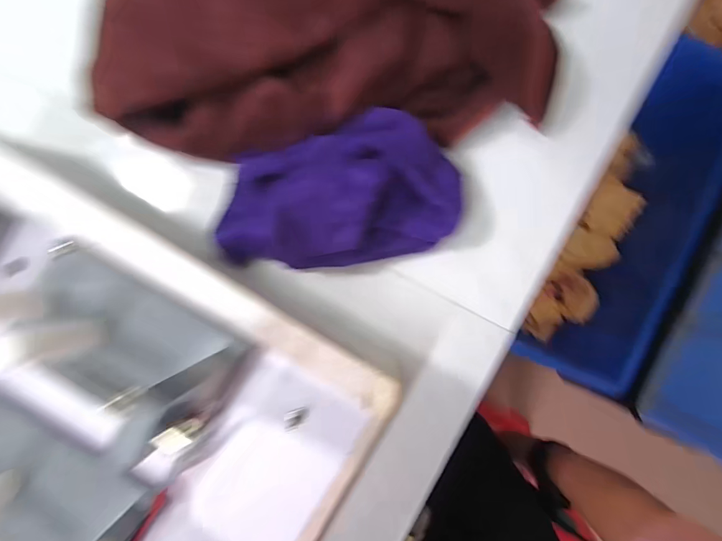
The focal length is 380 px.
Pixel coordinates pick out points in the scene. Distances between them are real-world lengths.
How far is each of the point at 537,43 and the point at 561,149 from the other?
78mm

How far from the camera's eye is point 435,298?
0.276 metres

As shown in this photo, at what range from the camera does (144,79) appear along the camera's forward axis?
227 mm

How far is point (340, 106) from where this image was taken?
9.84 inches

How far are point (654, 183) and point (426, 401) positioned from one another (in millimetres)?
648

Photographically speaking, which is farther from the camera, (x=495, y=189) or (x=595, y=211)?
(x=595, y=211)

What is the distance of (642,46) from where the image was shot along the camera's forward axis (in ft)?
0.890

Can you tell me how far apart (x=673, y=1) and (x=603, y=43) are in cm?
4.8

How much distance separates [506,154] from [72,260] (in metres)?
0.283

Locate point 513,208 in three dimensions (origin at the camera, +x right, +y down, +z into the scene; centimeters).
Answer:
(11.2, -4.6, 28.0)

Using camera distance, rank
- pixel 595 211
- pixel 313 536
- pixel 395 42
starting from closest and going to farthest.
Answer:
pixel 313 536
pixel 395 42
pixel 595 211

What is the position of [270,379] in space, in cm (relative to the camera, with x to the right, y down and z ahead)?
(-5.0, 6.0, 21.0)

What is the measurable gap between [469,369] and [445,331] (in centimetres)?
3.3

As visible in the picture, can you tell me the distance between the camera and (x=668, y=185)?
627 mm

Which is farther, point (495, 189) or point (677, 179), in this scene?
point (677, 179)

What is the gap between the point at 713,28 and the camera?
91.9cm

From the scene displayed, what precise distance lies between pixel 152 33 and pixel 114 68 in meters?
0.033

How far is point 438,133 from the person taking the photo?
26.3 cm

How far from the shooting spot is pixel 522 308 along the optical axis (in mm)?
276

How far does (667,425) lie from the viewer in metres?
0.522

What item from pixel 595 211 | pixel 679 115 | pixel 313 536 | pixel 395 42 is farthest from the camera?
pixel 595 211

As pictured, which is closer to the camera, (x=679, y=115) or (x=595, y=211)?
(x=679, y=115)

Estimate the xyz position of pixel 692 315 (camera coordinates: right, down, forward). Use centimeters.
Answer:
(47.3, 6.4, 54.3)
